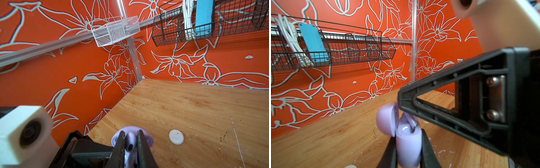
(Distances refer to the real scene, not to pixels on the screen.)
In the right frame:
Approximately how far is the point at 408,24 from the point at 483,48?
877 millimetres

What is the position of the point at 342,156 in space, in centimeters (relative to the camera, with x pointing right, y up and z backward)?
(-22.6, -24.4, -32.6)

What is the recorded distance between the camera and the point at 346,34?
1.641 feet

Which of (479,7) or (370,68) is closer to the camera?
(479,7)

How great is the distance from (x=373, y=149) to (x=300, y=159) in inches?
9.37

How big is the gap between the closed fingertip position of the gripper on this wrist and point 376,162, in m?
0.309

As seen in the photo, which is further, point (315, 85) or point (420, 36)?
point (420, 36)

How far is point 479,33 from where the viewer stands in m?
0.100

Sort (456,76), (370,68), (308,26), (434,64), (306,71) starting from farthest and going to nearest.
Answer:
(434,64), (370,68), (306,71), (308,26), (456,76)

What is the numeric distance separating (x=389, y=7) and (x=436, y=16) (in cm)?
37.1

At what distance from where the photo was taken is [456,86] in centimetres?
10.3

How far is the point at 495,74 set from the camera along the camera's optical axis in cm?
6.3

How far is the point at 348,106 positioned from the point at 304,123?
0.640 ft

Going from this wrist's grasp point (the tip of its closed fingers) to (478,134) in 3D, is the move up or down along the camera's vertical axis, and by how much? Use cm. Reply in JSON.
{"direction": "up", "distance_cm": 1.7}

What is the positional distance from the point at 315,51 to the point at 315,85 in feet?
0.794

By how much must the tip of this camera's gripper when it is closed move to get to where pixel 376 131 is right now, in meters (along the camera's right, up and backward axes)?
(-0.139, -0.161, -0.327)

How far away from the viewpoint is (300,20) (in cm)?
39.1

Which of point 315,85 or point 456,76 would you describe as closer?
point 456,76

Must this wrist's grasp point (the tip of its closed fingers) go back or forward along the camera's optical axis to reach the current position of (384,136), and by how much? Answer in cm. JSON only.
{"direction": "forward", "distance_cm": 30.3}

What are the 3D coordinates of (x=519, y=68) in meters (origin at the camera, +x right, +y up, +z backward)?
(0.068, 0.007, -0.057)

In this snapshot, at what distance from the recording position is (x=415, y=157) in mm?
67

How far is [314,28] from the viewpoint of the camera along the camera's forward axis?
14.95 inches

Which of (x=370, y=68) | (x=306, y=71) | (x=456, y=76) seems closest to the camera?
(x=456, y=76)

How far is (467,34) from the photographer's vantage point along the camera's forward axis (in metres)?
0.654

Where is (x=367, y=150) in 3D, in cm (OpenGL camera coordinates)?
(-14.5, -23.8, -34.2)

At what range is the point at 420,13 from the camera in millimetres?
841

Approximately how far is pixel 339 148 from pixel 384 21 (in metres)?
0.722
